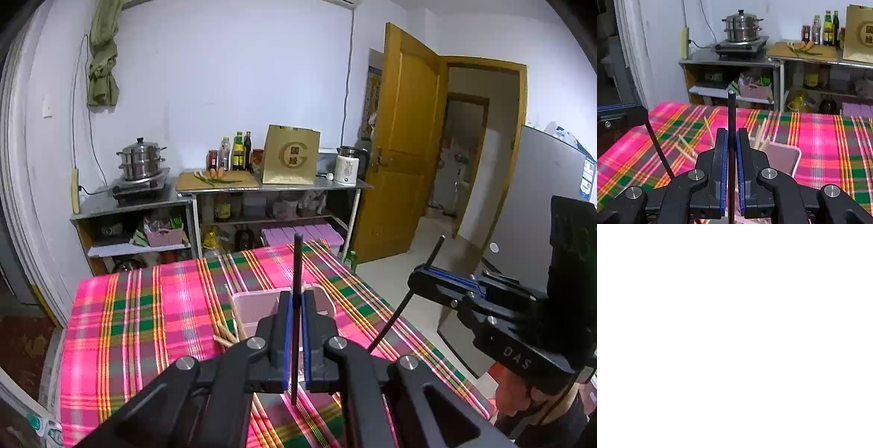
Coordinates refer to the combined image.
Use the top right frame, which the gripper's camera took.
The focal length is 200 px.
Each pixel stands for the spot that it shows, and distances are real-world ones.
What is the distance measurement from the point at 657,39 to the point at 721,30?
68.6 centimetres

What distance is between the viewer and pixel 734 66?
1.524m

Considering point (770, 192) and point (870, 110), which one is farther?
point (870, 110)

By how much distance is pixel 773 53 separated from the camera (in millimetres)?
1191

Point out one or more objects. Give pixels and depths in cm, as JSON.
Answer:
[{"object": "pink box", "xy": [783, 157], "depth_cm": 34.8}]

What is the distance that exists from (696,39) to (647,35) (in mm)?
486

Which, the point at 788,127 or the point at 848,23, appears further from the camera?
the point at 848,23

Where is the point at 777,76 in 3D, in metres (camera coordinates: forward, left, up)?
(1.223, -0.264, 0.218)

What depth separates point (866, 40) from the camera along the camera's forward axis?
0.891 metres

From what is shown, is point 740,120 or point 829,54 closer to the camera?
point 740,120

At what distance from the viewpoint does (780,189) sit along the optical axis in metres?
0.075

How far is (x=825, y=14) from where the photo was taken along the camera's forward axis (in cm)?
127.9

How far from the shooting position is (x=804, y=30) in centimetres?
139.3

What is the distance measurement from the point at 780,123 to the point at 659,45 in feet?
3.265

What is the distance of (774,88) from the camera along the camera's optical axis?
128.1 cm

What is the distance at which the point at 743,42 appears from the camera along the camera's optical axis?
1.302 m

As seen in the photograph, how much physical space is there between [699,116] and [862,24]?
95.6 cm

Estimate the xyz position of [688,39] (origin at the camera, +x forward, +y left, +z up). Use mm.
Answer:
(1395, 345, 529)
